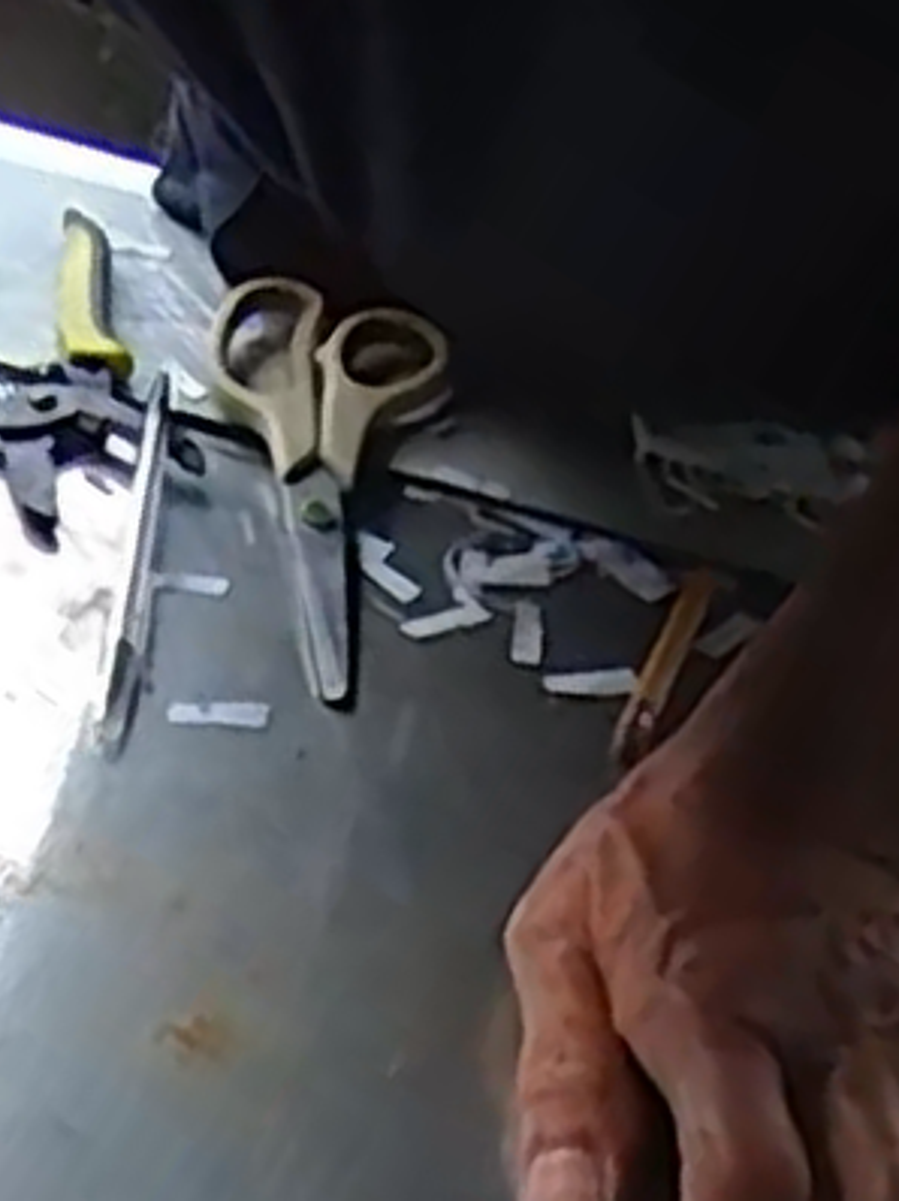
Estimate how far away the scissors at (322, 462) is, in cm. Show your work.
Opposite edges: (426, 318), (311, 691)
Actual size across the line of sight: about 11.4 cm
Apparent size = sqrt((426 - 311)^2 + (691 - 318)^2) = 390 px
Focal length: about 1920 px
Depth = focal length * actual size / apparent size = 1920 * 11.4 / 390 = 56.1 cm
